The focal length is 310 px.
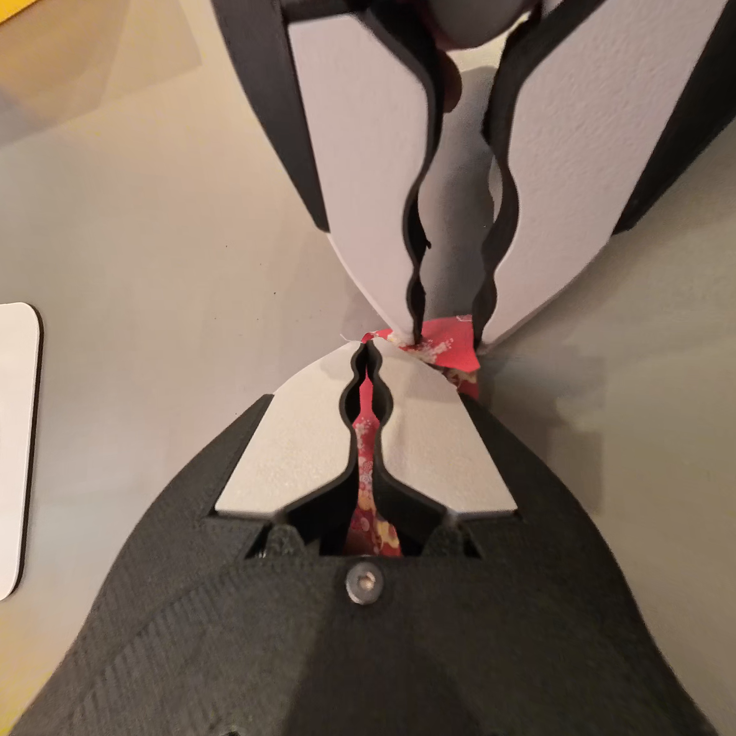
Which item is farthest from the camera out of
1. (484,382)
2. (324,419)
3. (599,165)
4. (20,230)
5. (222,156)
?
(20,230)

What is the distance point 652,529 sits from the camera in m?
0.11

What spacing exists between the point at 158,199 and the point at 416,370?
21.5cm

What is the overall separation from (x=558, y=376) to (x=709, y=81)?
8.7cm

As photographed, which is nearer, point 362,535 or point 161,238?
point 362,535

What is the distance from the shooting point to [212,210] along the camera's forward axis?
186mm

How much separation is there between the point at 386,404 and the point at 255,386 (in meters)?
0.10

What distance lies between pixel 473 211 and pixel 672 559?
147 mm

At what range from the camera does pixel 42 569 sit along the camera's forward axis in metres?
0.22

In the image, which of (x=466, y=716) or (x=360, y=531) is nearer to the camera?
(x=466, y=716)

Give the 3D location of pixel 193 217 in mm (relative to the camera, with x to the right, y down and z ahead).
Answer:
(-109, -93, 192)

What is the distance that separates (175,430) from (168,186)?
0.16m

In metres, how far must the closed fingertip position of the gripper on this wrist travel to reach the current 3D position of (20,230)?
0.33

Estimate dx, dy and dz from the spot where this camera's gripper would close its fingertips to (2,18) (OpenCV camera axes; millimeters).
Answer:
(-339, -312, 143)

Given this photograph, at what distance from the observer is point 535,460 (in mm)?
73

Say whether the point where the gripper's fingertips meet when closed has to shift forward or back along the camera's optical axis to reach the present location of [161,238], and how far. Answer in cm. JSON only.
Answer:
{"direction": "forward", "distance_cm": 5.8}

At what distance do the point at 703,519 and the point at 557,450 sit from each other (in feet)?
0.15

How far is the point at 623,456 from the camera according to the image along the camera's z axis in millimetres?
110

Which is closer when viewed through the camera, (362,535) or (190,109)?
(362,535)

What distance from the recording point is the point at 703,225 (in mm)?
106

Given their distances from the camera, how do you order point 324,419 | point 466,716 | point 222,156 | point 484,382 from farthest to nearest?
point 222,156 → point 484,382 → point 324,419 → point 466,716

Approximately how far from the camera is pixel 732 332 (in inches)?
4.03

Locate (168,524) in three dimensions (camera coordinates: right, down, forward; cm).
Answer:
(-3.9, 3.1, 6.0)

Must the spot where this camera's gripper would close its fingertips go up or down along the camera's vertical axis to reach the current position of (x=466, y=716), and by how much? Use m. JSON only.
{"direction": "down", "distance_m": 0.053}

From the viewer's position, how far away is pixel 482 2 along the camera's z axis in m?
0.06

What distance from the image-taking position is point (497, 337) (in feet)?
0.34

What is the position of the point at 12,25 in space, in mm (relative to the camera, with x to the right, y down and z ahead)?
(-328, -316, 284)
